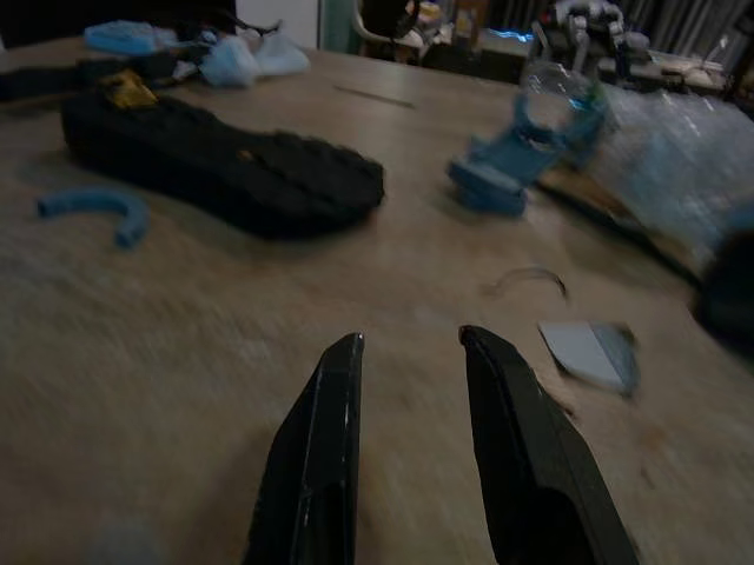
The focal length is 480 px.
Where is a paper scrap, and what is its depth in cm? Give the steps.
Location: (593, 352)
Endpoints: (553, 354), (635, 360)
Span in the image = √((635 − 553)² + (360 − 354)²) = 82 px
True span ≈ 3.5 cm
Distance from the camera = focal length × true span ÷ span in the image = 480 × 3.5 ÷ 82 = 20.5 cm
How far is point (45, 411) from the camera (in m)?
0.14
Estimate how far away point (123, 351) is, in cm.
16.8
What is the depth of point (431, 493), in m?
0.14
